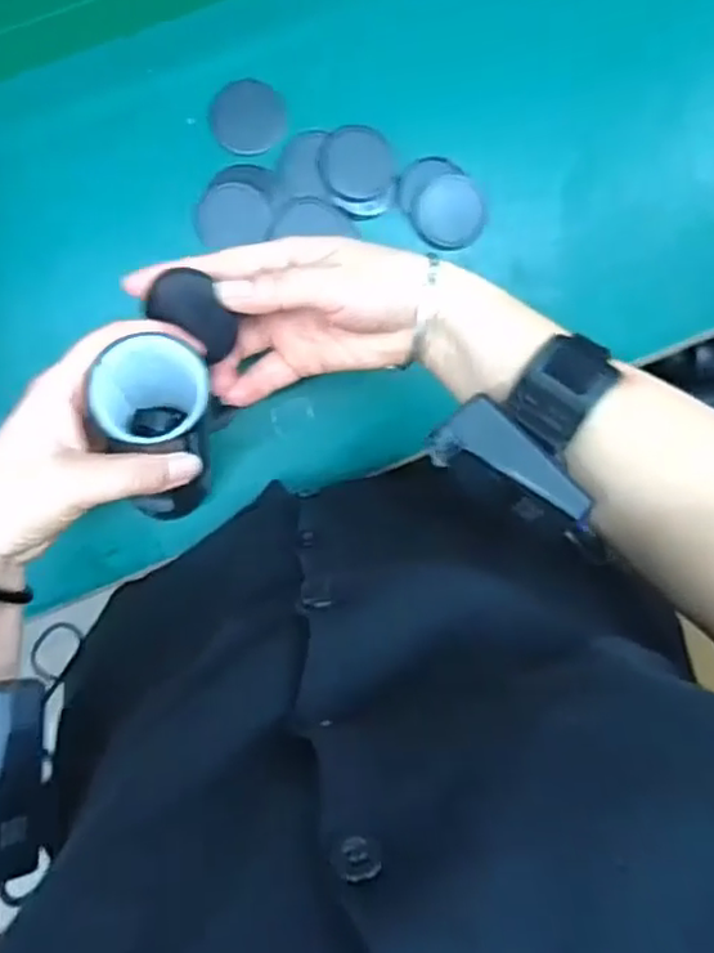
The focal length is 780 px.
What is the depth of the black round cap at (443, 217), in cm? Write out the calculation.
Endpoints: (447, 173), (447, 252)
Real span ≈ 5.6 cm
Apparent span = 252 − 173 = 79 px
Distance from the camera = focal length × real span / apparent span = 780 × 5.6 / 79 = 55.3 cm
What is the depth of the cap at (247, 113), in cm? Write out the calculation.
Endpoints: (207, 116), (287, 116)
Real span ≈ 5.5 cm
Apparent span = 287 − 207 = 80 px
Distance from the camera = focal length × real span / apparent span = 780 × 5.5 / 80 = 53.6 cm
